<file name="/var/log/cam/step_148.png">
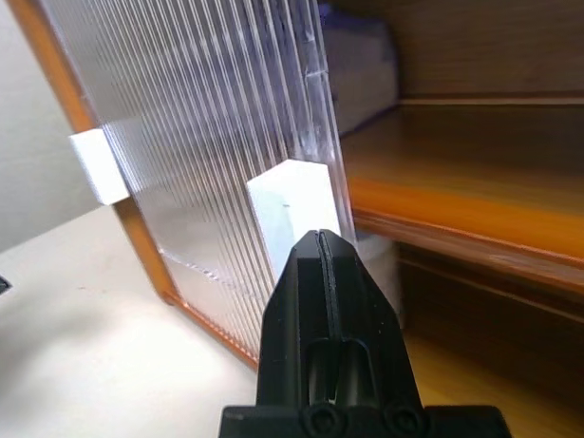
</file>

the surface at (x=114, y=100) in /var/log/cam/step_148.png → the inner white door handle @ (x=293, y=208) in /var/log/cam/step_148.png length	15cm
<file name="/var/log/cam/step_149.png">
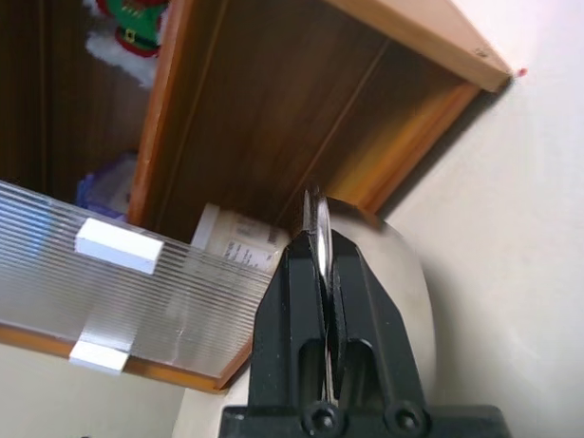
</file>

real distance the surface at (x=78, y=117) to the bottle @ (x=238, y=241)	24cm
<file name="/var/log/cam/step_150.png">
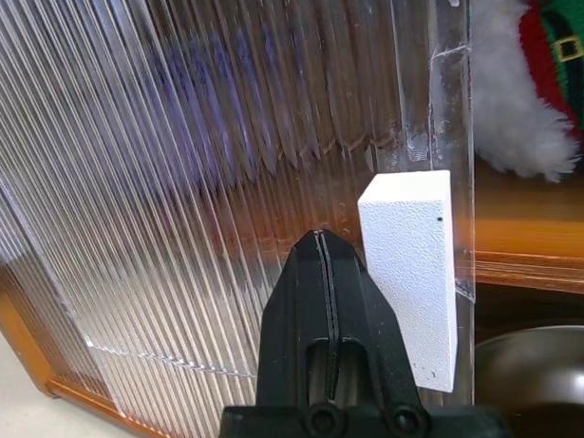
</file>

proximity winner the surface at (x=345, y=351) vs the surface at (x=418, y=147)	the surface at (x=345, y=351)
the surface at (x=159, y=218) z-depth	19cm
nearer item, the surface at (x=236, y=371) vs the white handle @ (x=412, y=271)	the white handle @ (x=412, y=271)
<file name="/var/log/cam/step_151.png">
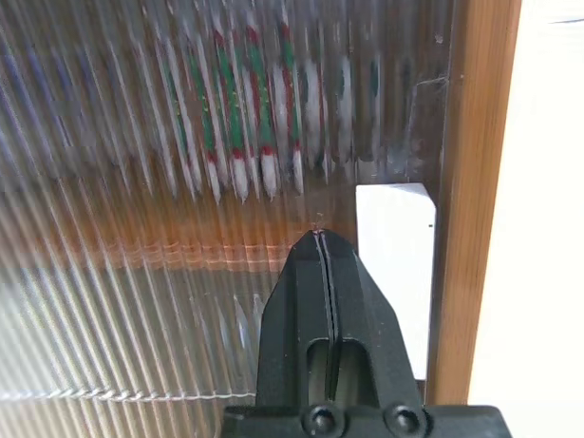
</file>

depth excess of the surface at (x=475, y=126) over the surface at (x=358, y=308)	5cm
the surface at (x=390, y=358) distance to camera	7cm
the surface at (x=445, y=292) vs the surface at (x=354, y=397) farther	the surface at (x=445, y=292)
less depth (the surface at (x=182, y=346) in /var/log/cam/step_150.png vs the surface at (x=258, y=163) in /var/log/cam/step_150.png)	the surface at (x=258, y=163) in /var/log/cam/step_150.png
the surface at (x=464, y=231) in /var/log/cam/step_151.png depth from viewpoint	13cm
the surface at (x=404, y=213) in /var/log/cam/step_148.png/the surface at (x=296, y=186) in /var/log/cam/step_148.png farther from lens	the surface at (x=404, y=213) in /var/log/cam/step_148.png
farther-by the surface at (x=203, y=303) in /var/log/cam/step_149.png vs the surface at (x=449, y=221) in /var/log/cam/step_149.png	12cm
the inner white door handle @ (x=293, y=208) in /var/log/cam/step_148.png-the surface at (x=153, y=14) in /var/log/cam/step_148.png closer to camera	the inner white door handle @ (x=293, y=208) in /var/log/cam/step_148.png
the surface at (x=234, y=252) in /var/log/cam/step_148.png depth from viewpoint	19cm
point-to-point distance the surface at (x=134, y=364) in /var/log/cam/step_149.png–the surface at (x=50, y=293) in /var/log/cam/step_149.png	12cm
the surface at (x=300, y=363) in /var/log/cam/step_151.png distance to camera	6cm
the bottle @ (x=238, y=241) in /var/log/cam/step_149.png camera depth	41cm
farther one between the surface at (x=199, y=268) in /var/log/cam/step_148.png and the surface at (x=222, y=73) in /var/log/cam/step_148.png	the surface at (x=199, y=268) in /var/log/cam/step_148.png
